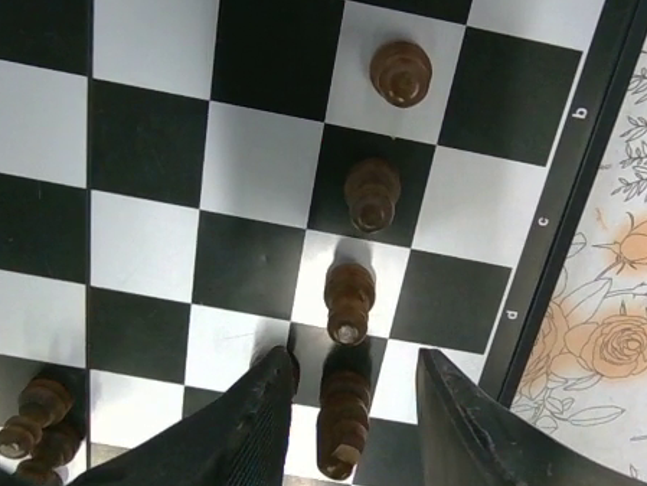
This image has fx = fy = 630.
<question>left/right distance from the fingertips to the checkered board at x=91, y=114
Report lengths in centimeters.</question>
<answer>left 7 centimeters</answer>
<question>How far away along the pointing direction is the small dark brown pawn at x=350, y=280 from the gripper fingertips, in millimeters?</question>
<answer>36 millimeters</answer>
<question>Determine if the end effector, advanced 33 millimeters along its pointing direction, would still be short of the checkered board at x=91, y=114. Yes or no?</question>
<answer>yes</answer>
